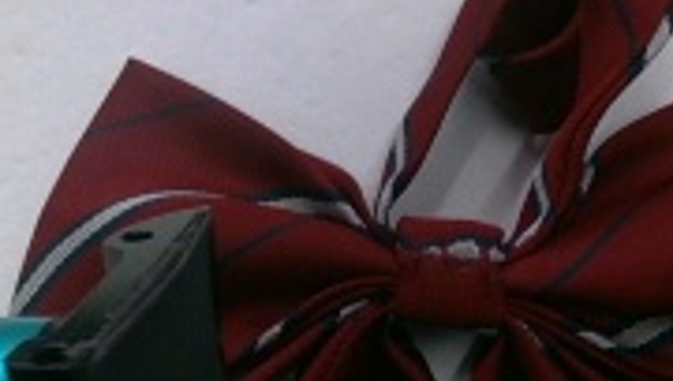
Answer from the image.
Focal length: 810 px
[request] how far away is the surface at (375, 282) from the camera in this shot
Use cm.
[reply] 11.3 centimeters
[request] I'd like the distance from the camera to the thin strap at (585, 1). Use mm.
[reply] 121 millimeters
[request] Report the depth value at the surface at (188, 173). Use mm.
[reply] 121 millimeters
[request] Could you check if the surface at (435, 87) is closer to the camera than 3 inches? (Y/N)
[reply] N
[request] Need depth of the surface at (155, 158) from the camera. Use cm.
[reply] 12.2 centimeters
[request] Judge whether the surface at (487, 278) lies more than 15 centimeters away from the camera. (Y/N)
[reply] N
